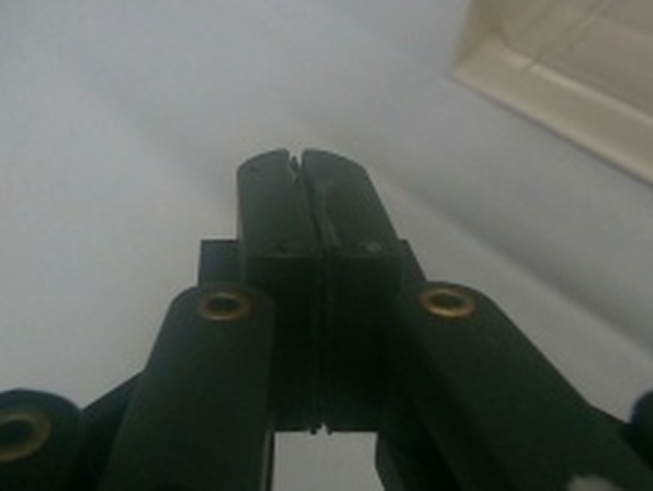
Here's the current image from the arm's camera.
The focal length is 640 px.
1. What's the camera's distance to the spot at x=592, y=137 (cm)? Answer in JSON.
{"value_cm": 18.9}
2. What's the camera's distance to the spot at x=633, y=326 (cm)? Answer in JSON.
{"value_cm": 16.2}
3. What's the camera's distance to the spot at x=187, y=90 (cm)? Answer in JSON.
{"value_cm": 21.3}
